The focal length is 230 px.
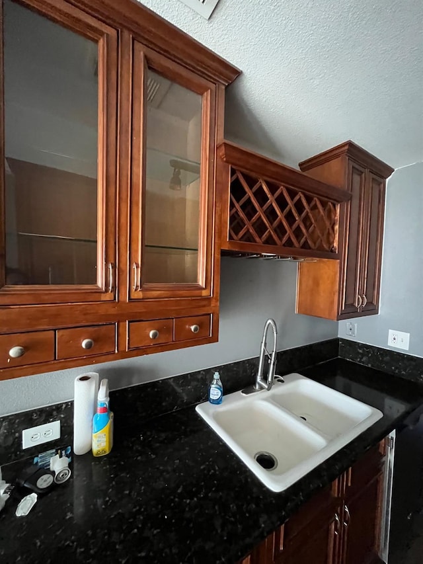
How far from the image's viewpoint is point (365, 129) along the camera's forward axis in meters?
1.17

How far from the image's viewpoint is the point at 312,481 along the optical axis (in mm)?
781

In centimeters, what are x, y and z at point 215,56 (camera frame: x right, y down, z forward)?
(1, -76, 78)

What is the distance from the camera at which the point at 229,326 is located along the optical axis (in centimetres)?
133

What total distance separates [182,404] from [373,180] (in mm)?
1780

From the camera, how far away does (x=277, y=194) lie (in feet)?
3.37

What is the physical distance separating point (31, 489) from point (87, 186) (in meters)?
0.96

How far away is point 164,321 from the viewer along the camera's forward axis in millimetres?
775

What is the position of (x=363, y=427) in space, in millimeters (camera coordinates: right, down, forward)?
(675, 647, 1035)

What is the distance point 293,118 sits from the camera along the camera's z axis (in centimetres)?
108

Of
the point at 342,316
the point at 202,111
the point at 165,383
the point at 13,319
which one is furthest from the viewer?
the point at 342,316

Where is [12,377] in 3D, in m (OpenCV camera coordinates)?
(-0.48, 0.23, 0.56)

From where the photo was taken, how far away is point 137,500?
71 centimetres

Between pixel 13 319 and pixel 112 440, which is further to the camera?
pixel 112 440

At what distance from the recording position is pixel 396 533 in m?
1.19

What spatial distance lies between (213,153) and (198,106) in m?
0.18

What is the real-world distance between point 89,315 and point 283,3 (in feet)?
3.30

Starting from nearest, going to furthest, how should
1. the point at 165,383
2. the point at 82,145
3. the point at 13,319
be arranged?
1. the point at 13,319
2. the point at 82,145
3. the point at 165,383

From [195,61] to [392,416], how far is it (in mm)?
1737

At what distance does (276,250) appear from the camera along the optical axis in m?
1.01

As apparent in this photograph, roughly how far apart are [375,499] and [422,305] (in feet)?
3.74

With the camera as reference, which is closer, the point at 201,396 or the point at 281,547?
the point at 281,547

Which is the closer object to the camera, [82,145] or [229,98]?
[82,145]
